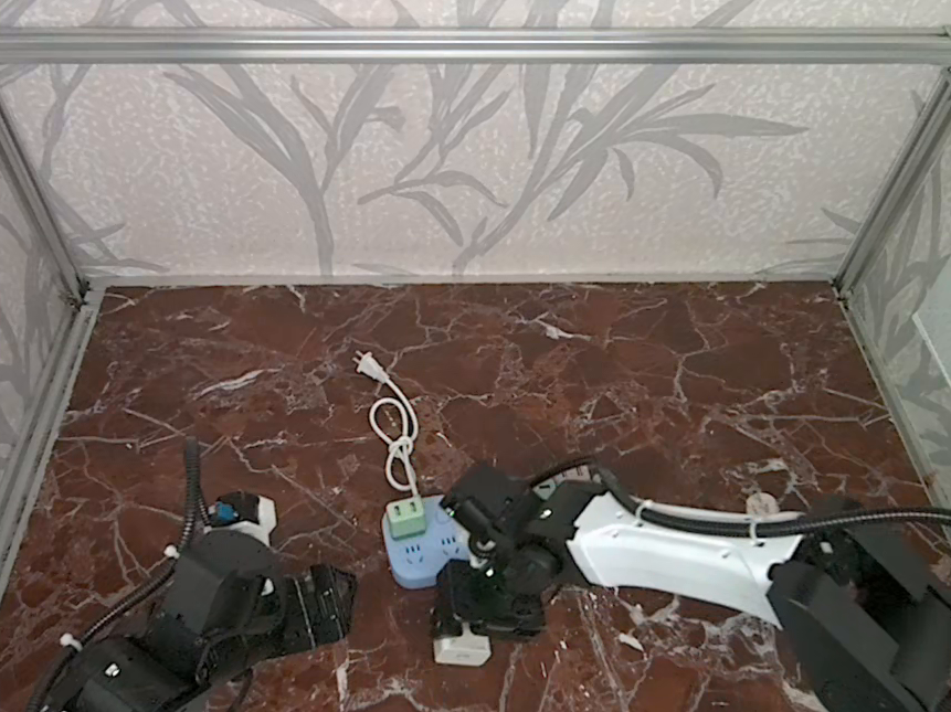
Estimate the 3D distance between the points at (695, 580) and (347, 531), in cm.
50.3
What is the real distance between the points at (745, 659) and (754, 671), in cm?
1.5
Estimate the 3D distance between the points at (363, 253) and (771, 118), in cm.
60.0
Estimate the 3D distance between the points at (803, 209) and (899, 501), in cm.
44.2
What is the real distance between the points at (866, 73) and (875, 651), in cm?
81.7
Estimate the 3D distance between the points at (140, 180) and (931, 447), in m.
1.146
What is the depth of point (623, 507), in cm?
63.1
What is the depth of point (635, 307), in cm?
122.2
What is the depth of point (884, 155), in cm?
111.8
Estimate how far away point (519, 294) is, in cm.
123.3
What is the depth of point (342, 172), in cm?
113.8
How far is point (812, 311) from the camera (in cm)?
121.6
